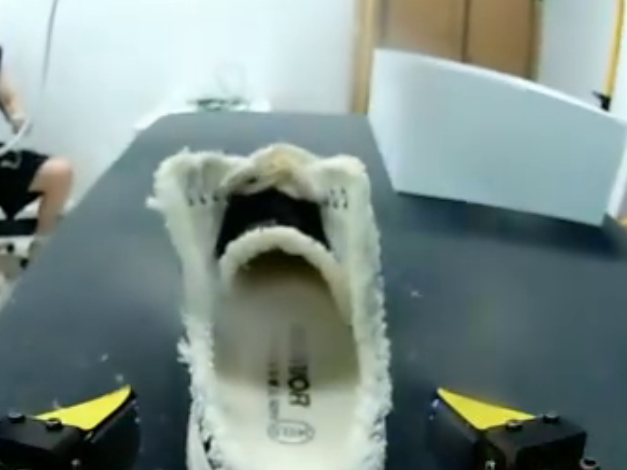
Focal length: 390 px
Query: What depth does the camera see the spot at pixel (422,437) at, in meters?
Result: Maybe 0.16 m.
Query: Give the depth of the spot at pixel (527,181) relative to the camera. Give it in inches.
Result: 16 in, roughly.
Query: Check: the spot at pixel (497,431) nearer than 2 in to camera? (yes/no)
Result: no
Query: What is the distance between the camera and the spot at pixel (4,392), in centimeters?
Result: Somewhere near 15 cm.
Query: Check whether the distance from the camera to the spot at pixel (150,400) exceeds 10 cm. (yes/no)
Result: yes
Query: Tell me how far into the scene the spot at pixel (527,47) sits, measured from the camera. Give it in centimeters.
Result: 138 cm.
